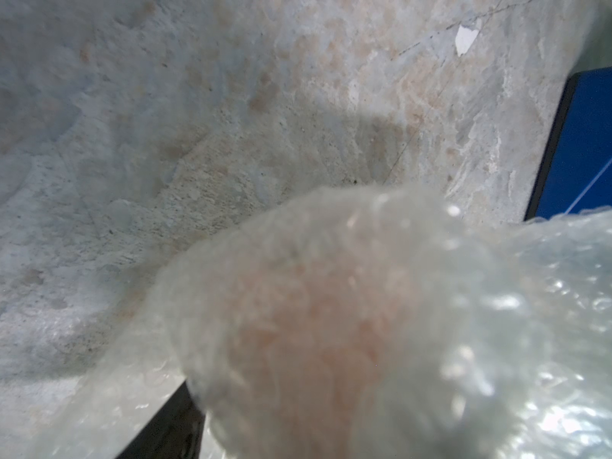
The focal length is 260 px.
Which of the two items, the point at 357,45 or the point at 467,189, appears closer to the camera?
the point at 357,45

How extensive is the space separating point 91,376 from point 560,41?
368 mm

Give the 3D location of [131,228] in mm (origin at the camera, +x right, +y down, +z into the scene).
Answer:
(-76, 0, 108)

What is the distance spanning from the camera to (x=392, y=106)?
0.153 meters

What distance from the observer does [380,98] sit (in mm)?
149

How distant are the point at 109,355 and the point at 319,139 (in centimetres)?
14.3

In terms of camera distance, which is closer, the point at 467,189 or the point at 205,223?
the point at 205,223

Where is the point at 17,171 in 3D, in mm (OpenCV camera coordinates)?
(-103, -20, 87)

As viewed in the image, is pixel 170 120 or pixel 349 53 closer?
pixel 170 120

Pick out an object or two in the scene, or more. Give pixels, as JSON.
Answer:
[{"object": "salmon-orange mug", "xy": [309, 338]}]

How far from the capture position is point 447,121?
17.7 centimetres

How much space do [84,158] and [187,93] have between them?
46 millimetres

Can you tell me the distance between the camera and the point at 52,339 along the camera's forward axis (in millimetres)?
104

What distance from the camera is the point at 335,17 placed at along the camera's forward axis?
0.411 ft

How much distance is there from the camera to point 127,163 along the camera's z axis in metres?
0.102

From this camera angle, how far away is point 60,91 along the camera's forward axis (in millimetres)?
88

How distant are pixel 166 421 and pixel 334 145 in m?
0.130

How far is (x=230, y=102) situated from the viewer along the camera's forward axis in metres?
0.114
